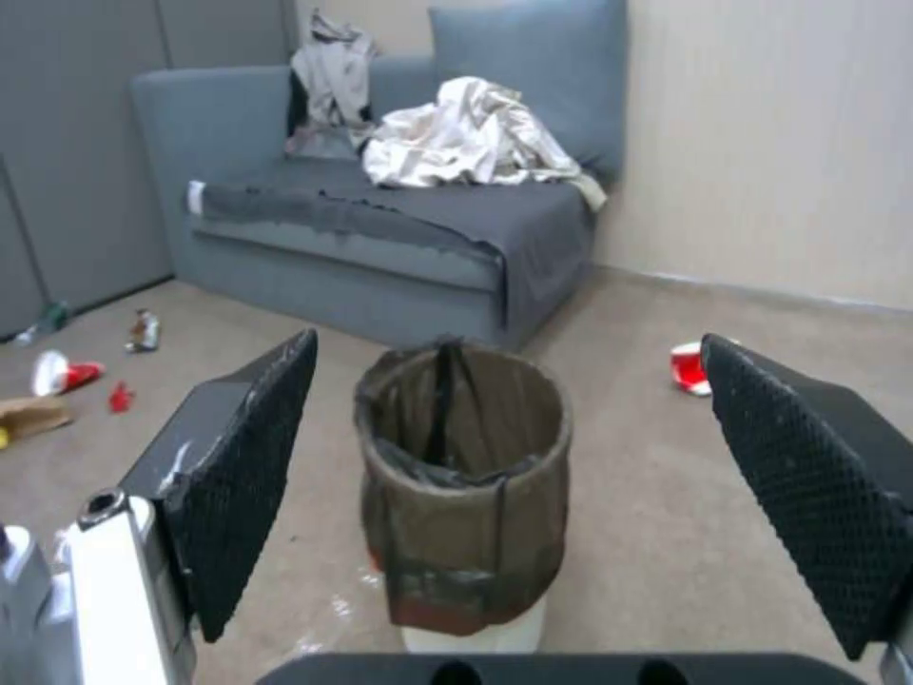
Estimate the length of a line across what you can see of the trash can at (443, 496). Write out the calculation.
True size ≈ 22.3 cm
Endpoints: (360, 496), (569, 496)
Apparent size = 569 - 360 = 209 px
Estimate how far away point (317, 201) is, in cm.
123.5
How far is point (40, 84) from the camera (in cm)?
139.5
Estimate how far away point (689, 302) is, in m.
1.375
